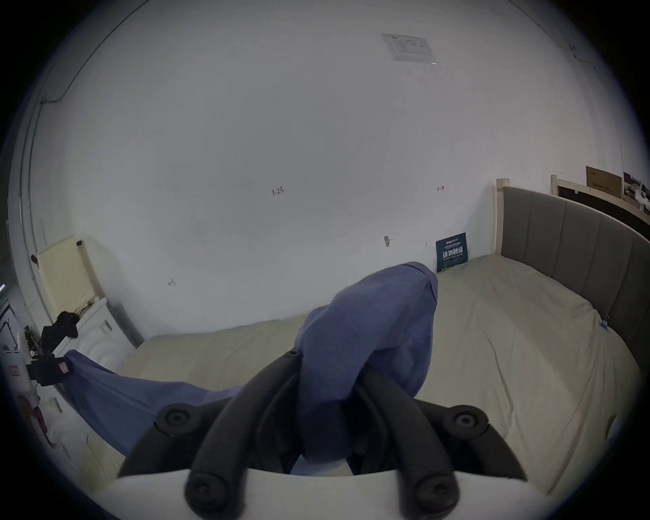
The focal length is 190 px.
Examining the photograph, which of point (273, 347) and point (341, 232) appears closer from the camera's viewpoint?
point (273, 347)

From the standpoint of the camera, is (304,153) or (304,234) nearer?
(304,153)

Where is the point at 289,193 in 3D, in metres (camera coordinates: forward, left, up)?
(0.628, 0.123, 0.232)

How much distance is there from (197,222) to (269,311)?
47.9cm

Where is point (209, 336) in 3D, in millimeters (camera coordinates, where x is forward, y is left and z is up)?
(736, 528, -345)

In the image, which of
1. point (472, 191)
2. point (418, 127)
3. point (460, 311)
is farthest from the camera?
point (472, 191)

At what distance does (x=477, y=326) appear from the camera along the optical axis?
41.6 centimetres

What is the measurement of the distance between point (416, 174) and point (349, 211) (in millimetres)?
298

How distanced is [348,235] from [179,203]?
0.69 metres

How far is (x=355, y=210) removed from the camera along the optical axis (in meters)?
0.66

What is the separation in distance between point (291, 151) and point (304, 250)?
356 millimetres

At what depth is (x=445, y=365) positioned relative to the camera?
0.36 m

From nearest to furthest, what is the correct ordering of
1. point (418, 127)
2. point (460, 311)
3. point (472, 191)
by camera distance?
point (460, 311) < point (418, 127) < point (472, 191)

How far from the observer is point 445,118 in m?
0.53

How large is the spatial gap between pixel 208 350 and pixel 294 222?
62.2 centimetres

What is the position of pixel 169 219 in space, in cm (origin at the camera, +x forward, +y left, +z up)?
(62.2, 65.3, 17.3)

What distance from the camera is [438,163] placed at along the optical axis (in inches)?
23.86

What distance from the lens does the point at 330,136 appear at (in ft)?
1.85

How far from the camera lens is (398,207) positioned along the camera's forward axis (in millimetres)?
667

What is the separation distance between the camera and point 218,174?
582mm

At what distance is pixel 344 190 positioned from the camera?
0.64 m

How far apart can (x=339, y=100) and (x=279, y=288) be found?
2.435ft

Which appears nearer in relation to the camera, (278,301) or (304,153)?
(304,153)
